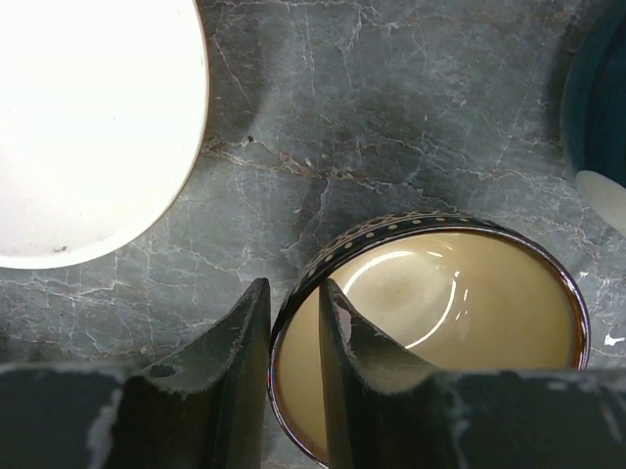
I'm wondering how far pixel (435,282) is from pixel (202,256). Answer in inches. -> About 4.0 inches apart.
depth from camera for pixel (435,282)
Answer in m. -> Estimated at 0.178 metres.
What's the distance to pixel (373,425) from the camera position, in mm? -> It's about 50 millimetres away.
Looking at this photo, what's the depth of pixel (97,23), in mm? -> Estimated at 151 millimetres.
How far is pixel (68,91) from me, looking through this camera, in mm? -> Depth: 157 millimetres.
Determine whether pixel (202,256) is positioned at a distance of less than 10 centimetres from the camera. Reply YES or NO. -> NO
